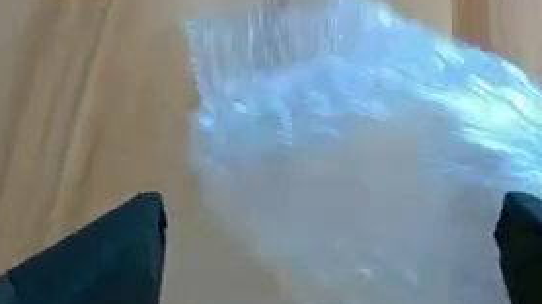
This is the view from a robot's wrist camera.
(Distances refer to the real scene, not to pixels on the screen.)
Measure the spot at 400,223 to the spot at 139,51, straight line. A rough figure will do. Close to 6 inches.
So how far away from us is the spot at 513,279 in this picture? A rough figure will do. 4 inches or so.
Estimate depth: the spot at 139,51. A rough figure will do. I'd estimate 12 inches.
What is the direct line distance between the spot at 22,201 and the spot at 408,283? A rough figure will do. Estimated: 7 inches.
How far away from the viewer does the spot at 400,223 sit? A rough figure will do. I'd say 11 inches.
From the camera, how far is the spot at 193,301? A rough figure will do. Roughly 10 inches.
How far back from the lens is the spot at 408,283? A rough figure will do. It's about 11 inches away.
